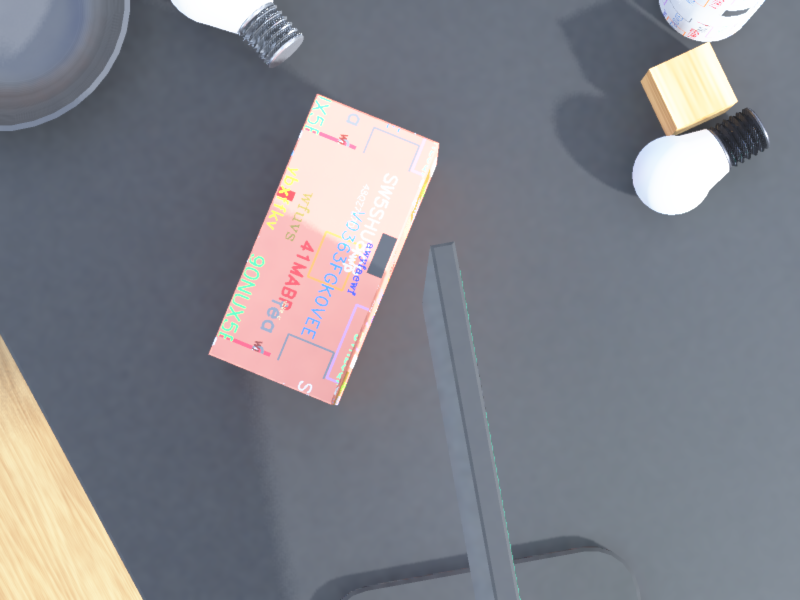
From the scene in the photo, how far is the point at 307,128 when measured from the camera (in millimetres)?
881

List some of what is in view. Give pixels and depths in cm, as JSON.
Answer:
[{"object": "box", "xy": [326, 250], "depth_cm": 87.7}, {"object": "bulb", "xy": [695, 162], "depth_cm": 91.8}]

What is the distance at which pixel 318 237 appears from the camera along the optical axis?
0.877 m

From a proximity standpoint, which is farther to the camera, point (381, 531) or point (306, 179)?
point (381, 531)

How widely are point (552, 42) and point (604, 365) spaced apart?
18.1cm

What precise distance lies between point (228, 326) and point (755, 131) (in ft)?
0.978

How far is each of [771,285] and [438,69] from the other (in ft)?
0.715

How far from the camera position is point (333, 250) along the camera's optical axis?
877 millimetres

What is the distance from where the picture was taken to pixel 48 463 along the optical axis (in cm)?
178.3

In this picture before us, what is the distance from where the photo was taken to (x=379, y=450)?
948 mm

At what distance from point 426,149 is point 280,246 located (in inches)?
3.48

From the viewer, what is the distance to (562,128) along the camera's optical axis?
95.9 cm

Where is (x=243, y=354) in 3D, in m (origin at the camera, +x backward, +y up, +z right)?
(-0.874, -0.027, -0.079)

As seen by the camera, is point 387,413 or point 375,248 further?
point 387,413

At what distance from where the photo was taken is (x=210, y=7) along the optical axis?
92.0 centimetres

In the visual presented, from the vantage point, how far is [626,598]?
3.060 feet

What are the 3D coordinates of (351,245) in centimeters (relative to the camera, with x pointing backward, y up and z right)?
(-87.7, 2.7, -2.4)
